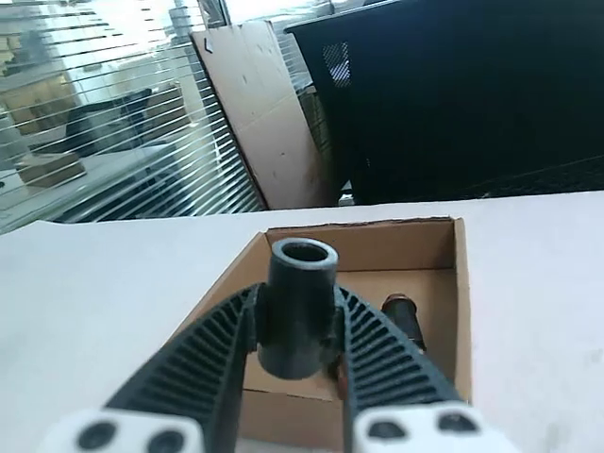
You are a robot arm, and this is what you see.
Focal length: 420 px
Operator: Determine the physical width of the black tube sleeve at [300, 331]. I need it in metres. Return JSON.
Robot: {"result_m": 0.02}
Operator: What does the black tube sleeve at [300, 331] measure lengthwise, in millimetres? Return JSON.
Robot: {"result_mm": 42}
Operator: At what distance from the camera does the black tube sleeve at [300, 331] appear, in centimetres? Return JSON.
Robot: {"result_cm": 12}
